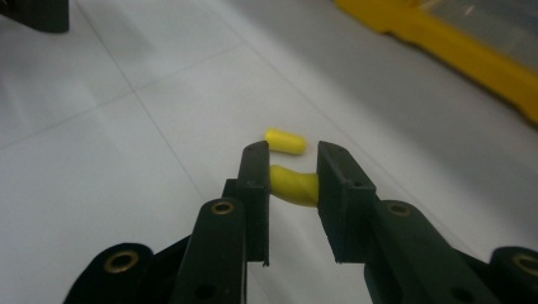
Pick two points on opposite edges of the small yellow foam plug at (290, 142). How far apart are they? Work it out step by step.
True size ≈ 2.3 cm
Opposite edges: (266, 138), (306, 145)
Apparent size = √((306 − 266)² + (145 − 138)²) = 41 px
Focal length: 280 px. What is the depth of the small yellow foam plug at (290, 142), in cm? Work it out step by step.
Distance from the camera = focal length × true size / apparent size = 280 × 2.3 / 41 = 15.7 cm
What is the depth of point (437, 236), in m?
0.061
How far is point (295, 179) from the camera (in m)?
0.090
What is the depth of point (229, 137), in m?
0.171
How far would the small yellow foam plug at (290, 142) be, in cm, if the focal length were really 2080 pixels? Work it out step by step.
Distance from the camera = focal length × true size / apparent size = 2080 × 2.3 / 41 = 116.7 cm
